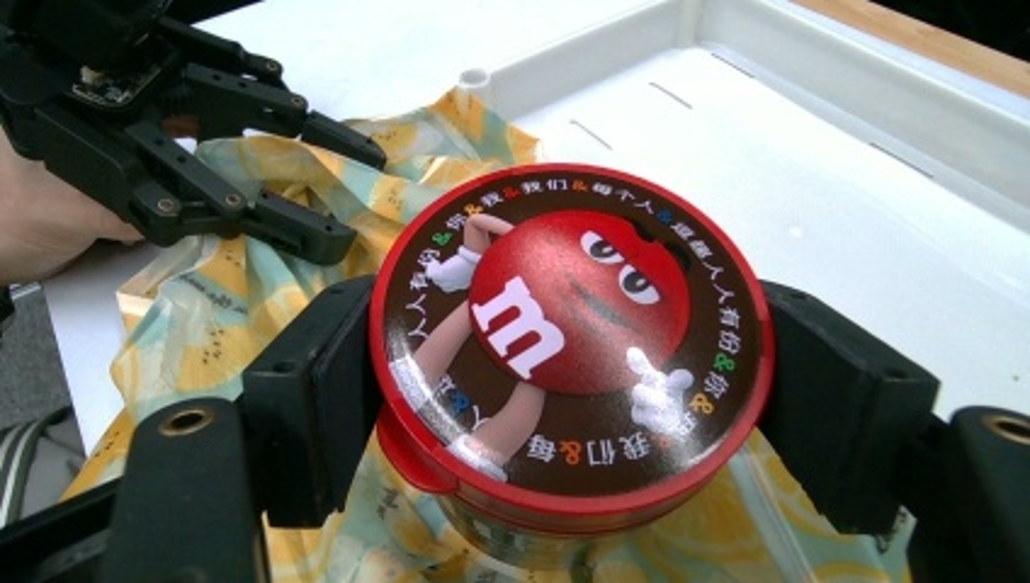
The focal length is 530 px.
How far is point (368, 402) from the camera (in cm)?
8.7
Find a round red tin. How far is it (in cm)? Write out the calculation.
Location: (572, 317)
Edge pixels: (375, 354), (771, 346)
Span in the image = sqrt((771 - 375)^2 + (354 - 346)^2) = 396 px
Actual span ≈ 6.3 cm
Distance = focal length * actual span / span in the image = 530 * 6.3 / 396 = 8.4 cm
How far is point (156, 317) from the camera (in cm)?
16.7
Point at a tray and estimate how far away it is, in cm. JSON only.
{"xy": [849, 74], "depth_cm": 29.0}
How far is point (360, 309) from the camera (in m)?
0.086
